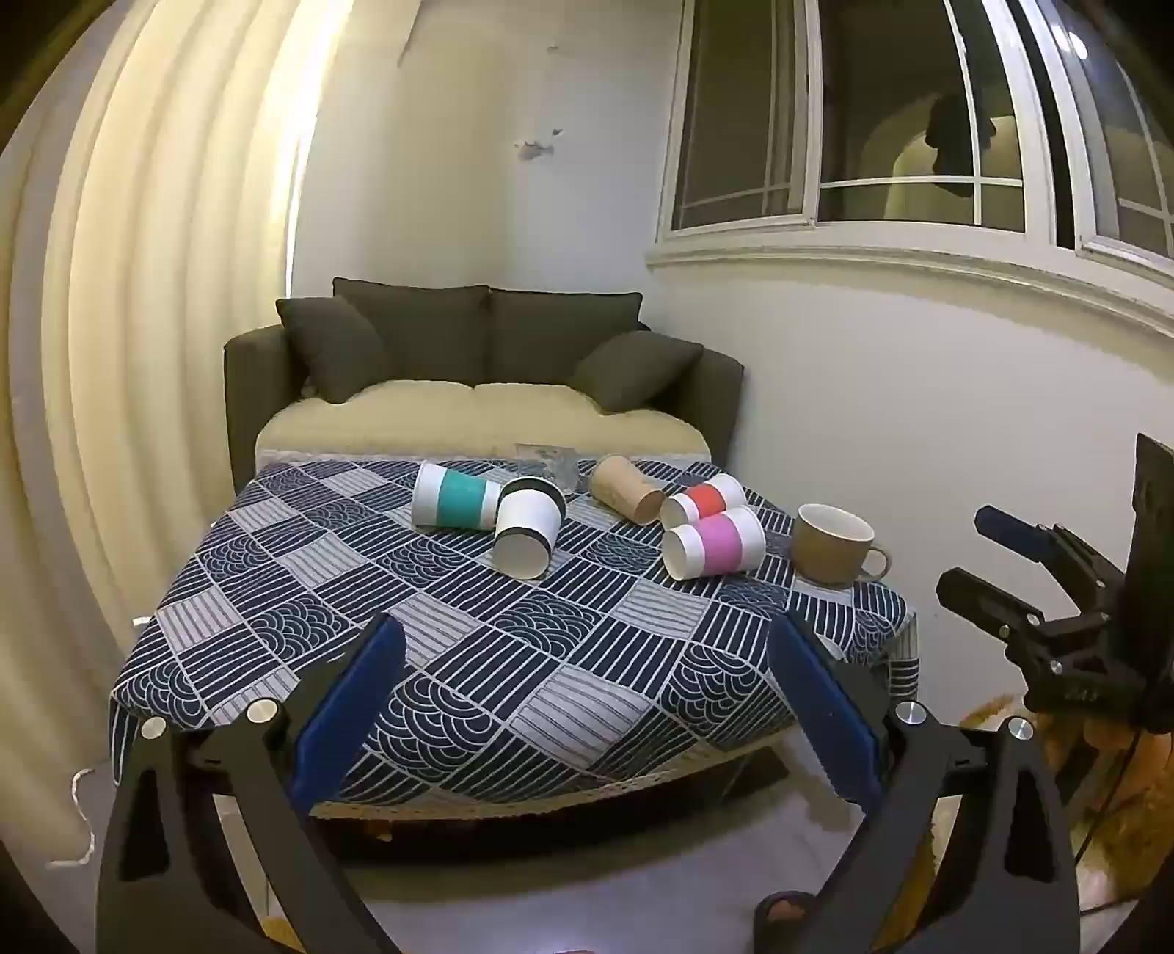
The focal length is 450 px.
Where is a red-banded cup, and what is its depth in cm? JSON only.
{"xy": [703, 501], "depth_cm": 52.9}
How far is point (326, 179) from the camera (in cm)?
115.3
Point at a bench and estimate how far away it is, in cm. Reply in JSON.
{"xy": [456, 661], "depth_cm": 31.1}
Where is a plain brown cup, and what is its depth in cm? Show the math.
Pixel: (628, 490)
Edges: (594, 468), (660, 510)
Apparent size = sqrt((660 - 594)^2 + (510 - 468)^2) = 78 px
Actual size ≈ 10.1 cm
Distance = focal length * actual size / apparent size = 450 * 10.1 / 78 = 58.3 cm
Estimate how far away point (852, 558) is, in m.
0.45
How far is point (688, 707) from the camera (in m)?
0.32
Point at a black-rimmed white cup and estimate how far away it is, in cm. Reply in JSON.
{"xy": [529, 533], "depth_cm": 41.3}
